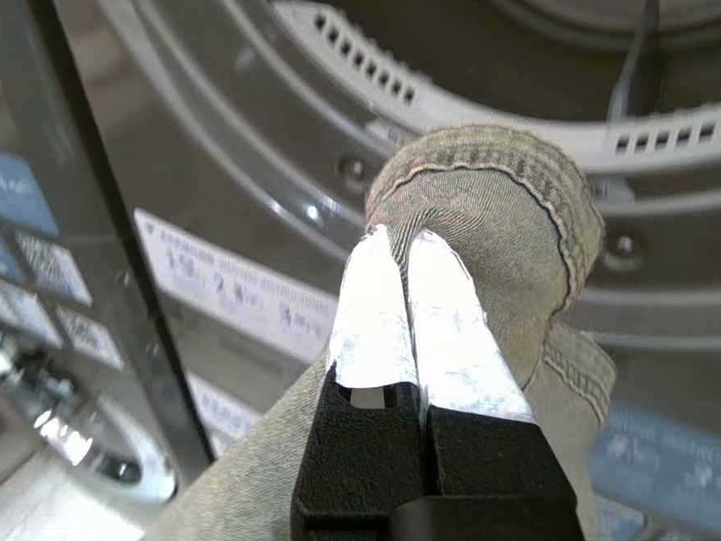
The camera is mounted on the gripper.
Prompt: Which one is deeper in the image, the surface at (253, 346) or the surface at (126, 277)? Use a full sentence.
Response: Of the surface at (126, 277) and the surface at (253, 346), the one farther from the camera is the surface at (126, 277).

Prompt: How far back from the lens is the surface at (520, 156) in centimetres? Use a full sentence.
Response: The camera sees the surface at (520, 156) at a depth of 15 centimetres.

Prompt: If you stretched a string from the surface at (126, 277) straight to the surface at (551, 241), how long would it be in centimetres? Use a full sentence.
Response: distance from the surface at (126, 277) to the surface at (551, 241) is roughly 58 centimetres

Prompt: Work out how far the surface at (29, 457) is from the camera's viewpoint. Measure in centimetres. Use a full sentence.
Response: Seen from the camera, the surface at (29, 457) lies at a depth of 157 centimetres.

Prompt: Determine the distance from the surface at (29, 457) to the surface at (533, 192). Measure in centimetres. Use a full sentence.
Response: A straight line from the surface at (29, 457) to the surface at (533, 192) would be 185 centimetres long.

Prompt: Depth of the surface at (551, 241) from the viewer in centimetres? Use a full sentence.
Response: The surface at (551, 241) appears at a camera distance of 15 centimetres.

Prompt: Compute the depth of the surface at (360, 207) in camera coordinates. Measure in centimetres. Use a full sentence.
Response: The surface at (360, 207) appears at a camera distance of 36 centimetres.

